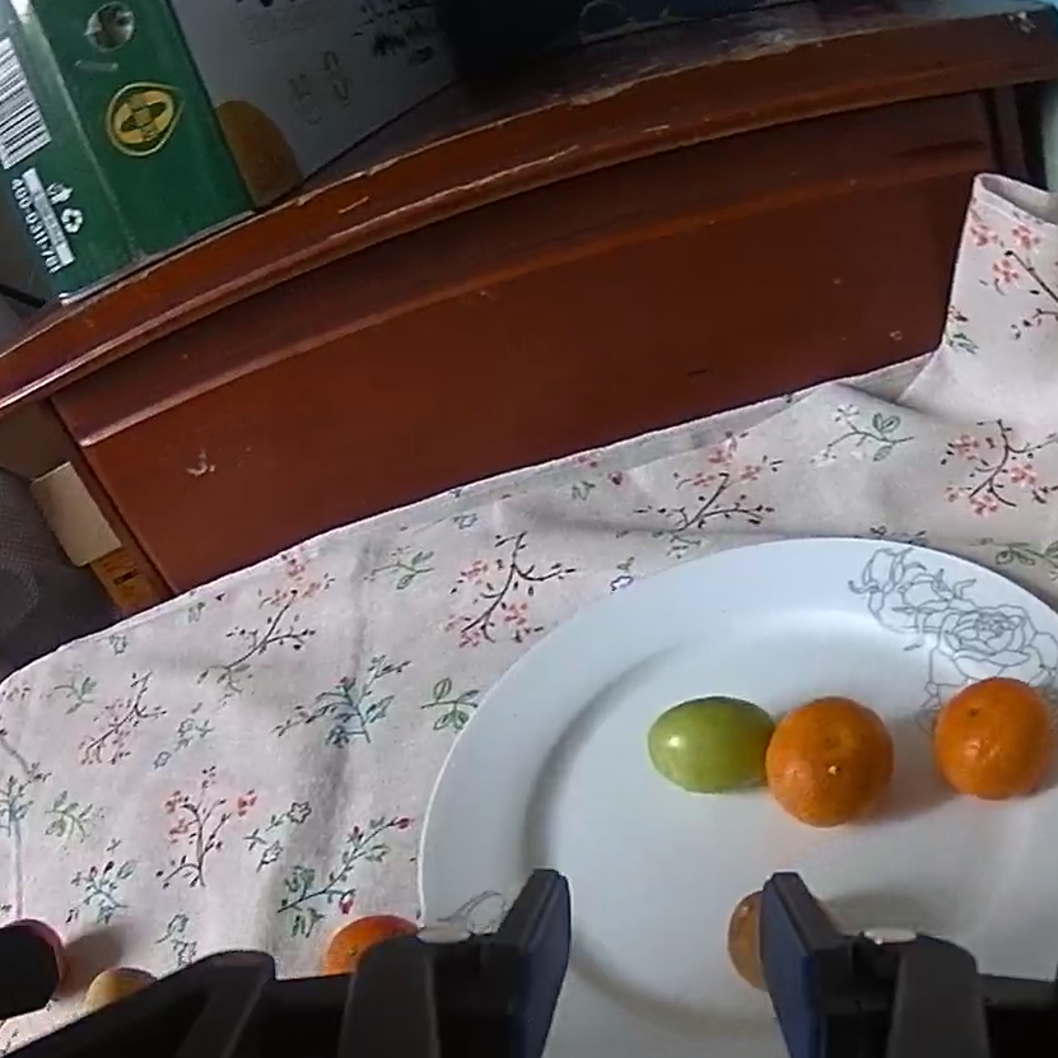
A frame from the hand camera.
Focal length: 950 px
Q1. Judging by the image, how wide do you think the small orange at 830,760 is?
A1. 1.3 inches

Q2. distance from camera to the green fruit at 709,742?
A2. 10.3 inches

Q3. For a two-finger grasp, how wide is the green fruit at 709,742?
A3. 1.3 inches

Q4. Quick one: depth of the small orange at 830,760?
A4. 9.4 inches

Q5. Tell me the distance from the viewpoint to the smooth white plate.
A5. 8.6 inches

